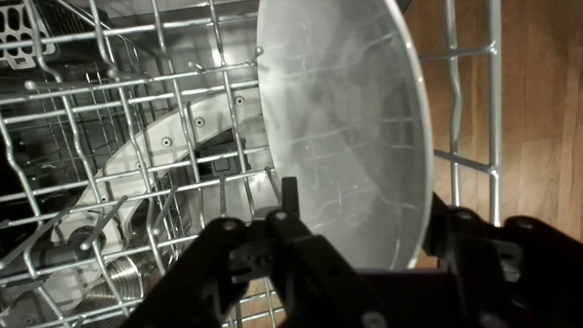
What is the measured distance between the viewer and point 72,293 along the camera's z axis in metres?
0.31

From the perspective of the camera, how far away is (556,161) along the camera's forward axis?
1051 millimetres

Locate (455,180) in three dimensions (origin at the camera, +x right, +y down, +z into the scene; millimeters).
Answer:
(97, 9, 200)

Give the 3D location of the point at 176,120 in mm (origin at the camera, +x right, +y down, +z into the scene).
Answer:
(-105, -39, 299)

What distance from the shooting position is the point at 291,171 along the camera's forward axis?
0.873 feet

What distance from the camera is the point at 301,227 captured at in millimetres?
116

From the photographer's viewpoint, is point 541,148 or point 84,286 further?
point 541,148

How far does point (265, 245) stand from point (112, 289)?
0.708 feet

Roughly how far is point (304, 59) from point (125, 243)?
0.773 feet

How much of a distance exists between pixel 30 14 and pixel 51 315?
0.25 metres

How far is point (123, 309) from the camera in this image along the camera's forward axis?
28.2cm

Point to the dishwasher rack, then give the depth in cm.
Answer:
(494, 114), 15.9 cm

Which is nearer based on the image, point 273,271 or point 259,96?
point 273,271

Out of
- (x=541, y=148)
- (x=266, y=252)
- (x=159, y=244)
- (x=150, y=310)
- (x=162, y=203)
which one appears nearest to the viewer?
(x=150, y=310)

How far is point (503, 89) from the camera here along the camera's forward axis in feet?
3.16

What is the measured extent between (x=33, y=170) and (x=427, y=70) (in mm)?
928

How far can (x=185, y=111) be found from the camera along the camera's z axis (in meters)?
0.29

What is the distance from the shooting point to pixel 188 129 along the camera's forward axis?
29.8 centimetres
